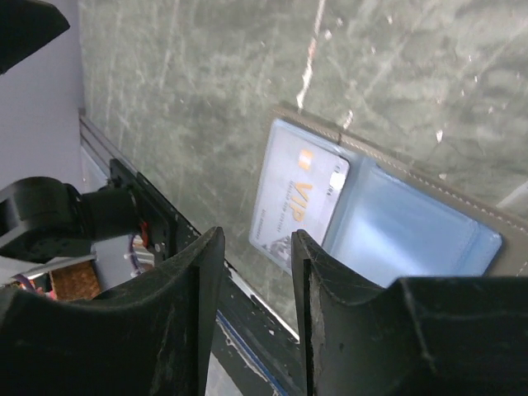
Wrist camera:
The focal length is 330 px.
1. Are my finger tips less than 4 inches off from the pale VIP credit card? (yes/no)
yes
